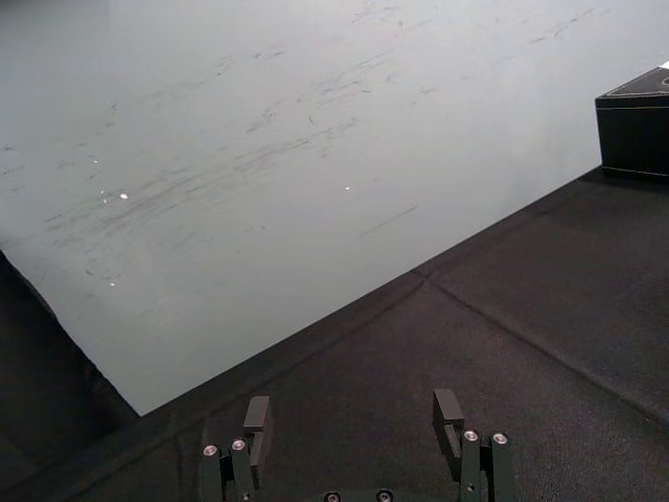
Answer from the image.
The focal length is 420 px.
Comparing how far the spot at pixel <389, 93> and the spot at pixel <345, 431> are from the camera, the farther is the spot at pixel <389, 93>.
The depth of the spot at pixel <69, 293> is 63.0 cm.
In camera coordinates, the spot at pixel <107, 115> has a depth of 58.5 cm.
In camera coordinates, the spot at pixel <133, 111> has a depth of 58.8 cm.
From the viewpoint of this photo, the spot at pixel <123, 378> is 68.1 cm away.
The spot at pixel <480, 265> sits 54.1 cm from the camera.
